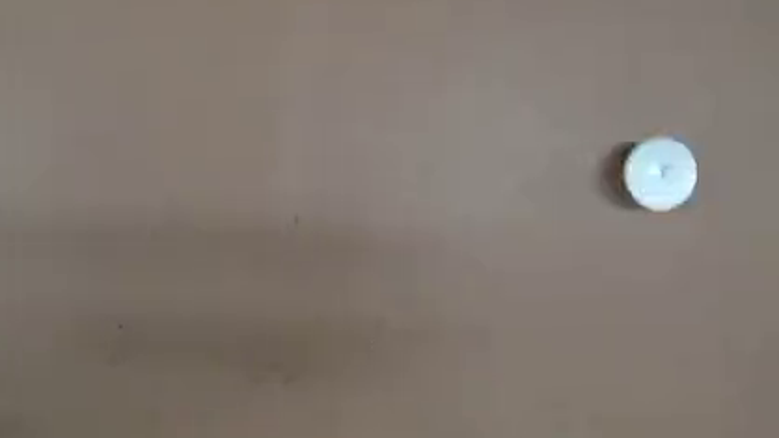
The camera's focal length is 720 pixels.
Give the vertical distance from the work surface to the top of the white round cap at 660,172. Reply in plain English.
Measured up from the work surface, the highest point of the white round cap at 660,172 is at 40 millimeters.
